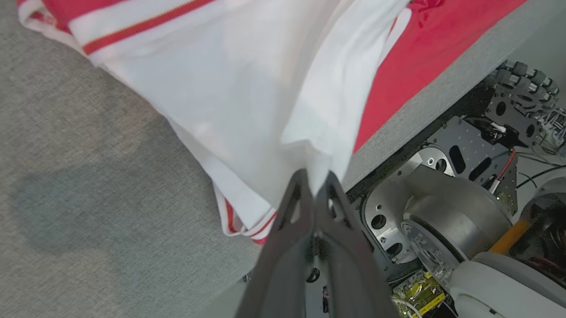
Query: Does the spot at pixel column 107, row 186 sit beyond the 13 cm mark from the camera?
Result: yes
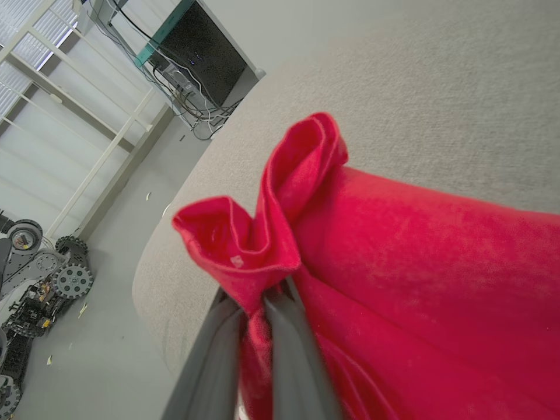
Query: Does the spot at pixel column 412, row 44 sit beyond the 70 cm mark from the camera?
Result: no
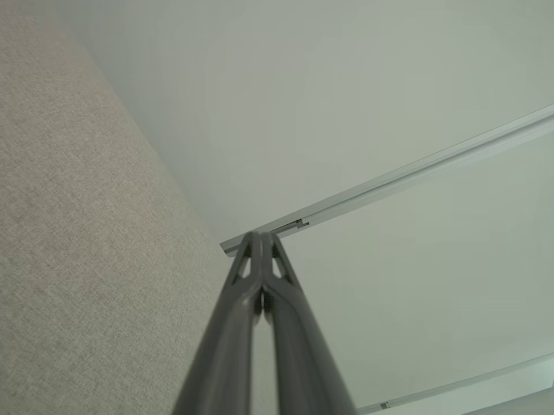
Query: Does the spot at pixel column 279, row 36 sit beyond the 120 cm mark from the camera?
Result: no
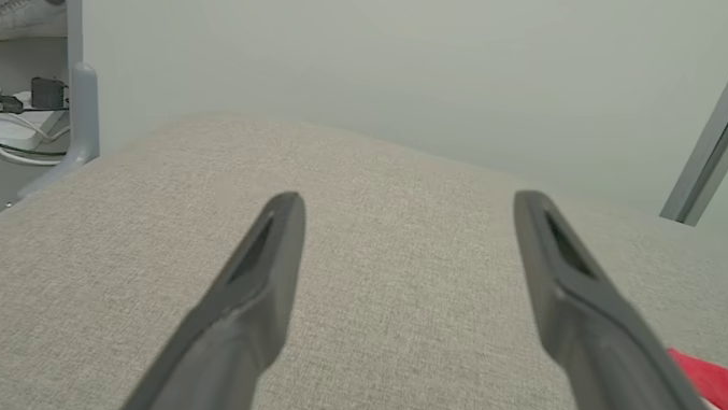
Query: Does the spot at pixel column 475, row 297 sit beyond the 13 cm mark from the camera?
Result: yes
